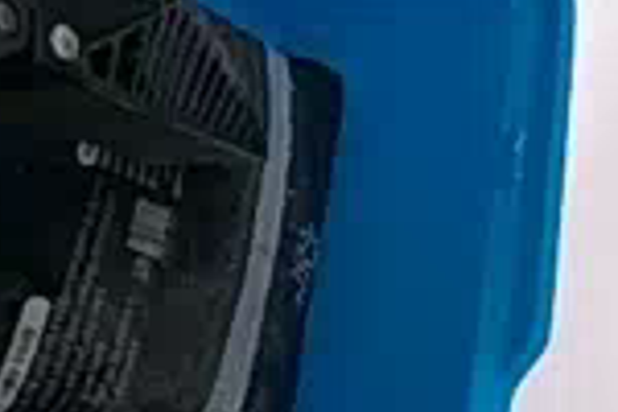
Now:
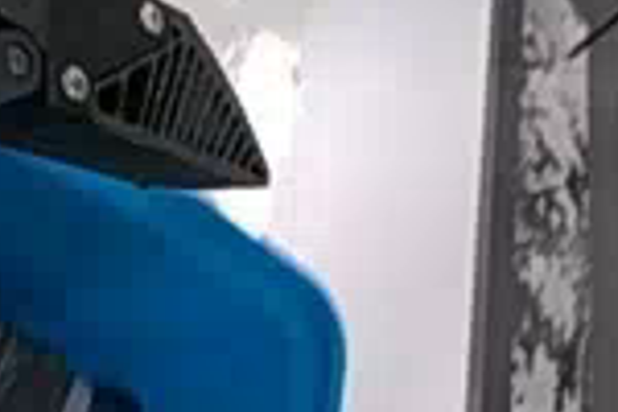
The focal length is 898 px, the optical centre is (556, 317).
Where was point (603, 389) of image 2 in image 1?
out of view
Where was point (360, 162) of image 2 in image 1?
out of view
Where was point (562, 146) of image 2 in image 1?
out of view
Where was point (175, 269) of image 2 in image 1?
out of view
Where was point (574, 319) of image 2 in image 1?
out of view
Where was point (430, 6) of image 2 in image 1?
out of view
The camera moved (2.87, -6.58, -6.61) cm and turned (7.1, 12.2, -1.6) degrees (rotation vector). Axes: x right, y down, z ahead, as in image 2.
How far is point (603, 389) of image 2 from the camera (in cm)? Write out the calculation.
Match in image 1: out of view, so can't triangulate
Depth by eye ≈ 251.7 cm
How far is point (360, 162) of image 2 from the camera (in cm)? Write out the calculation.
Match in image 1: out of view, so can't triangulate
Depth by eye ≈ 47.5 cm
